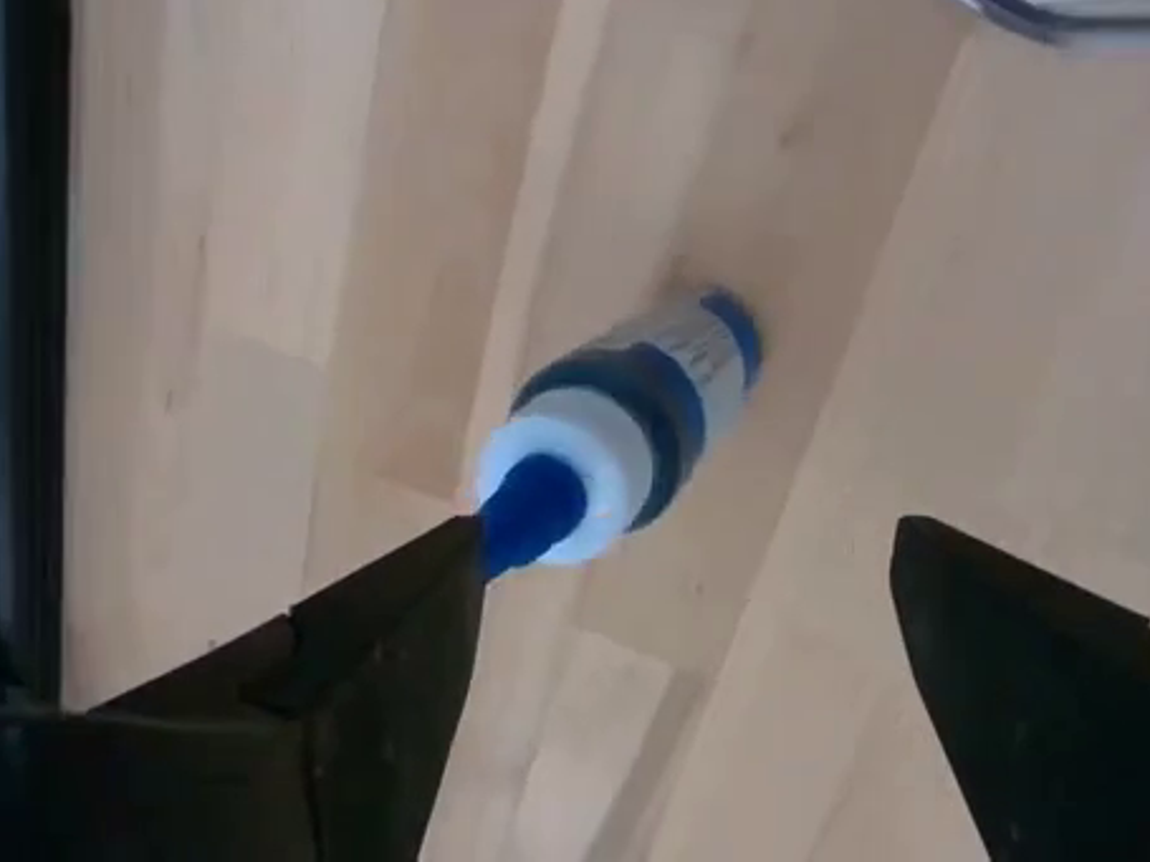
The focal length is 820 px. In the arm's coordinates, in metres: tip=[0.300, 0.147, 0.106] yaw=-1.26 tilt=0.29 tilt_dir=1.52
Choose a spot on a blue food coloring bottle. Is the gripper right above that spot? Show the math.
Blue food coloring bottle: at (625, 425)
Going straight down, the gripper lands at: (775, 387)
Error right in the picture ≈ -0.018 m
Error up in the picture ≈ 0.010 m, after correcting for the viewing angle (in raw pixels, the point is below the landing spot)
Picture right, in the arm's axes = (cos(yaw), sin(yaw)) = (cos(-1.26), sin(-1.26)) = (0.306, -0.952)
Picture up, in the arm's axes = (-sin(yaw), cos(yaw)) = (0.952, 0.306)
Move = error right · picture right + error up · picture up = -0.018 · (0.306, -0.952) + 0.010 · (0.952, 0.306) = (0.004, 0.020) m
Target = tip + move = (0.300, 0.147) + (0.004, 0.020) = (0.304, 0.167) m
Length of the move = √(0.004² + 0.020²) = 0.02040 m
Lined up (within 0.02 m)? 0.02040 ≥ 0.02, so no
